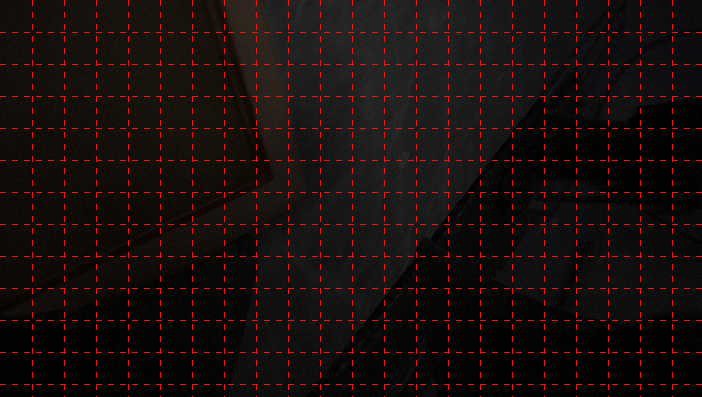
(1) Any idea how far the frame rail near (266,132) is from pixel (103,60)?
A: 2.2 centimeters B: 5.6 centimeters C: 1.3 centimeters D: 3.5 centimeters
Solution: B
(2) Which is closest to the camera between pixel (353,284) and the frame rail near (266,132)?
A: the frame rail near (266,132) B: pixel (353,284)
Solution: A
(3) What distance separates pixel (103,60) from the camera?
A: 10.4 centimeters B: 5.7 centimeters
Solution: A
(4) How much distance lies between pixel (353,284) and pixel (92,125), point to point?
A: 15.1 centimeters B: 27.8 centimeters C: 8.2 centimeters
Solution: A
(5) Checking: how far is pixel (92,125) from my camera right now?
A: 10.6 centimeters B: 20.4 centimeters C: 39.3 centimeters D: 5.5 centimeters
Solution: A
